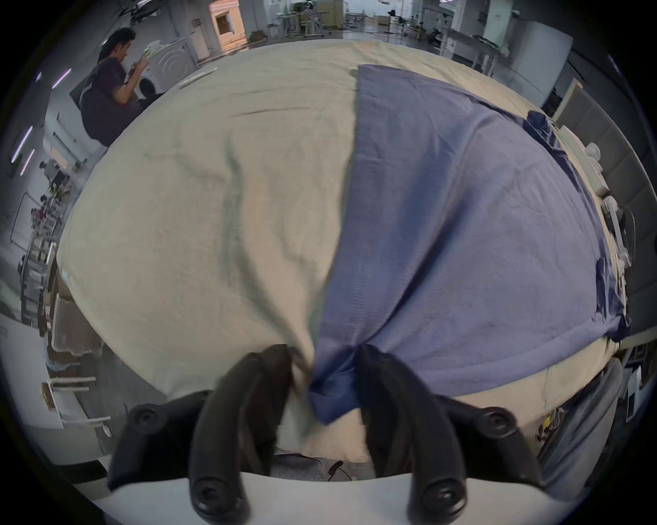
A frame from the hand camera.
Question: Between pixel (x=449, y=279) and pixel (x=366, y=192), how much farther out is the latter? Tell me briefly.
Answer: It's 1 inch farther away.

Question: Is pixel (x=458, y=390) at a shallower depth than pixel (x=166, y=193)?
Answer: yes

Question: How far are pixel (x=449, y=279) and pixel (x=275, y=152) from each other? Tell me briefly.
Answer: They're about 7 inches apart.

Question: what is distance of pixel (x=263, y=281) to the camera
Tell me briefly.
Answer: I'd say 5 inches.

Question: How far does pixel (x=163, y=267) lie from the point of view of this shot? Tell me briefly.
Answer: Pixel (x=163, y=267) sits about 5 inches away.

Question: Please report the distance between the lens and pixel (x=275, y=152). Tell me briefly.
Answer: Looks like 6 inches.

